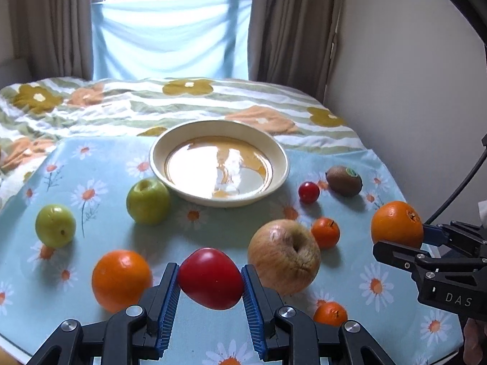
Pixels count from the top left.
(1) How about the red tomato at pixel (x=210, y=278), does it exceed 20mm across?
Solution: yes
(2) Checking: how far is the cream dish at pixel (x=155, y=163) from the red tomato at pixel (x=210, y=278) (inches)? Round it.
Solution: 9in
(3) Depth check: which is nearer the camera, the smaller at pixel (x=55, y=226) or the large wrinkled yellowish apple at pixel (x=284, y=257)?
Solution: the large wrinkled yellowish apple
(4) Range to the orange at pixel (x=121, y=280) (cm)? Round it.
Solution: 16cm
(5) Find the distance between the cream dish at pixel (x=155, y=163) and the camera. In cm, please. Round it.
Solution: 29cm
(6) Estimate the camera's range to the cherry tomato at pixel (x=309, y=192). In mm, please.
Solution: 283mm
